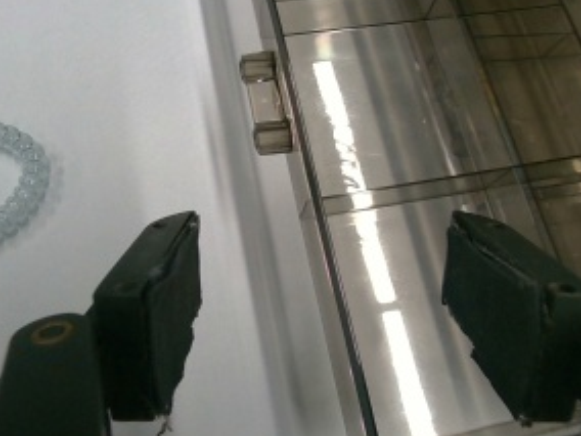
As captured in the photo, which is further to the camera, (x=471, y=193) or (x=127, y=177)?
(x=471, y=193)

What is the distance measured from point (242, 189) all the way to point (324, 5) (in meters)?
0.10

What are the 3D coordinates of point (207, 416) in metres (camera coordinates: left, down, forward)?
(0.028, 0.066, 0.147)

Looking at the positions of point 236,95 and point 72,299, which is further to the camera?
point 236,95

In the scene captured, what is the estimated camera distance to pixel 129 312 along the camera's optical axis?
0.07 metres

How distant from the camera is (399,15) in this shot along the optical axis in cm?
21.9

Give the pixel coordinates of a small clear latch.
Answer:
(262, 101)

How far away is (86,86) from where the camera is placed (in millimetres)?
176

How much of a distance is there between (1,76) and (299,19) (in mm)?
128

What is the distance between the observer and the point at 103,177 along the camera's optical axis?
16.6cm

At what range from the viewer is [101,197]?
0.16m

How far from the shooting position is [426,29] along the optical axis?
8.30 inches

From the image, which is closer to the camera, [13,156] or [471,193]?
[13,156]

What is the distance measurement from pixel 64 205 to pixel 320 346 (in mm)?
106

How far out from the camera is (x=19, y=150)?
16.2 centimetres

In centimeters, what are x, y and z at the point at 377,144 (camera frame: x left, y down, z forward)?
(-3.8, -3.2, 19.4)

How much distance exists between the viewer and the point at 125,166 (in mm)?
169

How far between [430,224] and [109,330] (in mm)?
148
